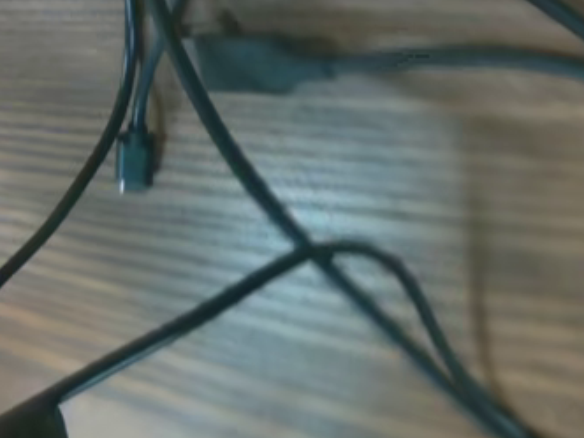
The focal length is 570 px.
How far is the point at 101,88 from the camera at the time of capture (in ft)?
0.576

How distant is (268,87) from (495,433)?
119mm

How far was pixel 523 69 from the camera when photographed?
0.113m

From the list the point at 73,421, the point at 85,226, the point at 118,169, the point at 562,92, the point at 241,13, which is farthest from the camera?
the point at 73,421

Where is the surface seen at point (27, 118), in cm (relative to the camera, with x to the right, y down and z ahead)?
(-8.8, -3.4, 20.0)

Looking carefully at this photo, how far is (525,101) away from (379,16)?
1.43 inches

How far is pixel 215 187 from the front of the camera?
172 mm

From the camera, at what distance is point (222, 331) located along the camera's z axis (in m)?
0.204

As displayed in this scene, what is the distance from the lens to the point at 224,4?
5.54 inches

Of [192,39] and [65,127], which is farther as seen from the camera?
[65,127]

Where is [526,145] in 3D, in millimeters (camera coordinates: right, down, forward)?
(51, -16, 120)

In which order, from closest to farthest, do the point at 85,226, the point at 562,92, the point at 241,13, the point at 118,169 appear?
1. the point at 562,92
2. the point at 241,13
3. the point at 118,169
4. the point at 85,226

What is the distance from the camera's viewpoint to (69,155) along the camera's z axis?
7.81 inches

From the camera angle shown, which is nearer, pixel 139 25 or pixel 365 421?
pixel 139 25

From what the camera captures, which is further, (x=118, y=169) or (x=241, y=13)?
(x=118, y=169)

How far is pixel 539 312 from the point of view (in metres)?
0.138

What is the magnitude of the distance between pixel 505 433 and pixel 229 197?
107 millimetres

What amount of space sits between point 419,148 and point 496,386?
0.238 feet

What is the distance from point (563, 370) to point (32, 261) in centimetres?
20.5

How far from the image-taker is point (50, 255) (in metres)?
0.234

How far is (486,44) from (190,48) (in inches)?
3.01

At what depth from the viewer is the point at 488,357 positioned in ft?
0.499

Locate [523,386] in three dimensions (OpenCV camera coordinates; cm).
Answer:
(6.4, 4.6, 15.0)
